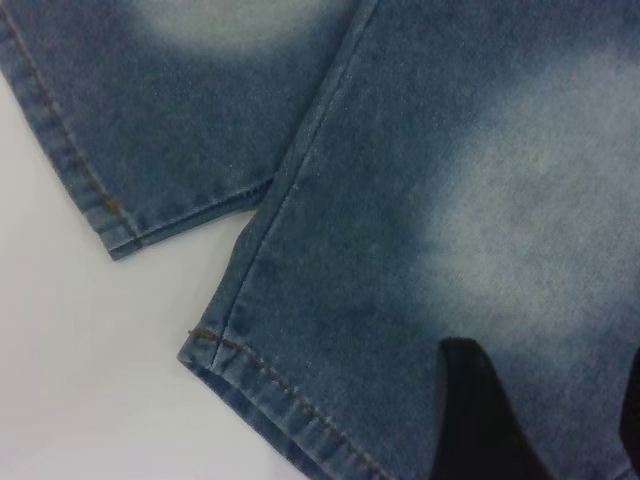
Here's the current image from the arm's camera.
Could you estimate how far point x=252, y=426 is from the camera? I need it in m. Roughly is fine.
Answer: 0.29 m
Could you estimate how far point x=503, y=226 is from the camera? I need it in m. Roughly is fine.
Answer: 0.28 m
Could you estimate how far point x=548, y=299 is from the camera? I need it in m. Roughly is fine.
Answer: 0.28 m
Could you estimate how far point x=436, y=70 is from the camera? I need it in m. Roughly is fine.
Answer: 0.29 m
